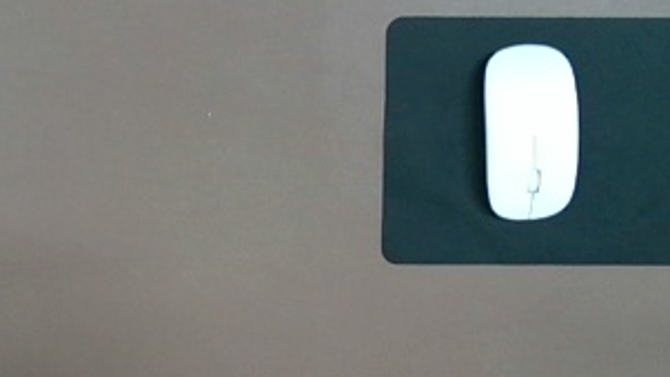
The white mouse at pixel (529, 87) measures 6 cm across.
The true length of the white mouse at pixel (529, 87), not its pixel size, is 11 cm.
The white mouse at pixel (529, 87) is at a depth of 55 cm.
